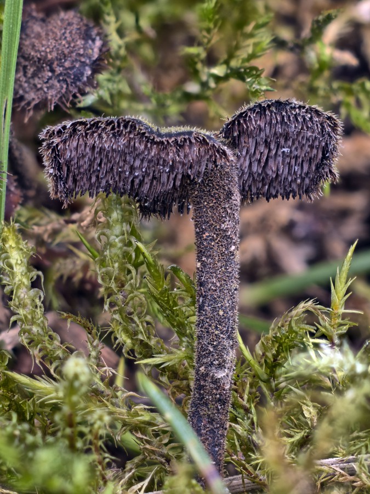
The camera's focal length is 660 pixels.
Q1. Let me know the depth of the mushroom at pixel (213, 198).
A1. 60 millimetres

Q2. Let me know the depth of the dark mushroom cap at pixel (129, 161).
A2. 58 millimetres

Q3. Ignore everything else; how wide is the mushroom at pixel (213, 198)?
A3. 26 millimetres

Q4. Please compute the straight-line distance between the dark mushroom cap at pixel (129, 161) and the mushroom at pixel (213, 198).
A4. 8 millimetres

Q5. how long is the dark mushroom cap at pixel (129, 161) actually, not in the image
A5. 17 millimetres

